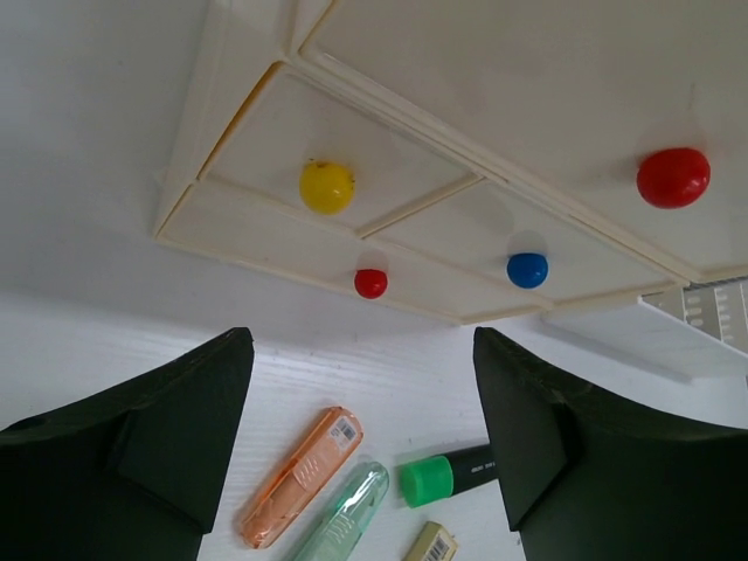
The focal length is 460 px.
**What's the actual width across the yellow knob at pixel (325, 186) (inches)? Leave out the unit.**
0.7

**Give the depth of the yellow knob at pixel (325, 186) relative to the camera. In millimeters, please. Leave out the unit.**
155

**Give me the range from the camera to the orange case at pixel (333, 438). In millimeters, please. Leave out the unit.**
259

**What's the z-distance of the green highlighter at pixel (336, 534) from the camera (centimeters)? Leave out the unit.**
24.8

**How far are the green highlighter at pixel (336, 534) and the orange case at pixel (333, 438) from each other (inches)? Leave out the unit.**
2.0

